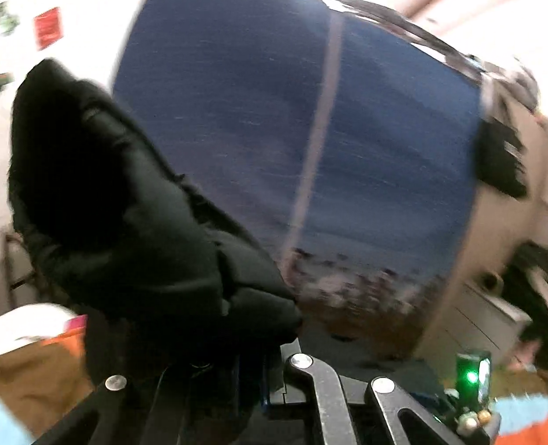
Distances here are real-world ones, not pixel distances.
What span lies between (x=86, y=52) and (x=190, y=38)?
69.6 centimetres

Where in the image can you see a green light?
(471, 376)

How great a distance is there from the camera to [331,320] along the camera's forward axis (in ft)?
3.165

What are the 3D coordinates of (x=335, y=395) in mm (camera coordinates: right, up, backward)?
(20, -50, -67)

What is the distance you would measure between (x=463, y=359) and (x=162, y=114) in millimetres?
994

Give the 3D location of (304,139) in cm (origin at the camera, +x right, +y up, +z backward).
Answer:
(10.5, 27.5, -86.7)

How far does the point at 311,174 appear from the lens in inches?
34.89

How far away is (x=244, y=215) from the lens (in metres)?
0.875

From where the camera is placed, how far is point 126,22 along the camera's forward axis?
0.903 m

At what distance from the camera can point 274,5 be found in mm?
778

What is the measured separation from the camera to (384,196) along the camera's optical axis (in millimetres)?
922

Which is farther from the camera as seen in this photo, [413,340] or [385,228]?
[413,340]

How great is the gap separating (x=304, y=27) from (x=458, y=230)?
1.057 m

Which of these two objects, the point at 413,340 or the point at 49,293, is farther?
the point at 413,340

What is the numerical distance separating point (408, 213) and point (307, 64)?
2.118 ft

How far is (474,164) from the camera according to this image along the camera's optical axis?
969 mm

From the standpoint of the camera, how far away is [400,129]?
89.1 centimetres

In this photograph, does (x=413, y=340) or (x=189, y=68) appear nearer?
(x=189, y=68)
